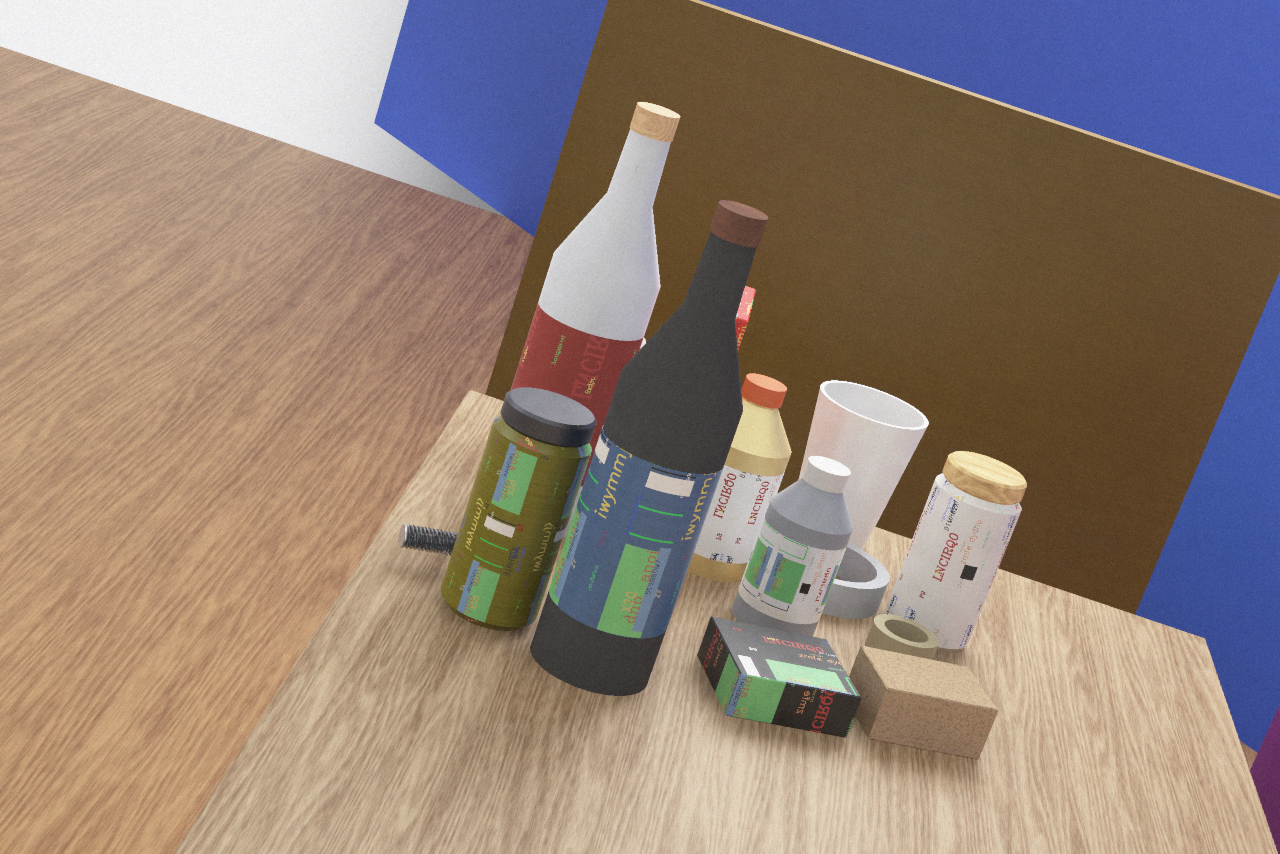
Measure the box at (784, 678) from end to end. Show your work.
Physical span ~ 10.4 cm
Endpoints: (700, 662), (858, 693)
Span in the image = sqrt((858 - 700)**2 + (693 - 662)**2) = 161 px
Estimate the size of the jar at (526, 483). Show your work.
Physical span ~ 15.0 cm
Endpoints: (480, 625), (556, 393)
Span in the image = sqrt((556 - 480)**2 + (625 - 393)**2) = 244 px
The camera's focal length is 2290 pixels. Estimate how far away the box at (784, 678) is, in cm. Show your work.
Distance from the camera = focal length * physical span / span in the image = 2290 * 10.4 / 161 = 147.9 cm
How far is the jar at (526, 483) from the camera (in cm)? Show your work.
Distance from the camera = focal length * physical span / span in the image = 2290 * 15.0 / 244 = 140.8 cm
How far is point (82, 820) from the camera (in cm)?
282.1
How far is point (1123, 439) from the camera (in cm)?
208.0
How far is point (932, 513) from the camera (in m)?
1.589
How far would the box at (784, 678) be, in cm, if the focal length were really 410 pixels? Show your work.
Distance from the camera = focal length * physical span / span in the image = 410 * 10.4 / 161 = 26.5 cm
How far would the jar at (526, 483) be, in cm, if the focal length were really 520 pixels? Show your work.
Distance from the camera = focal length * physical span / span in the image = 520 * 15.0 / 244 = 32.0 cm
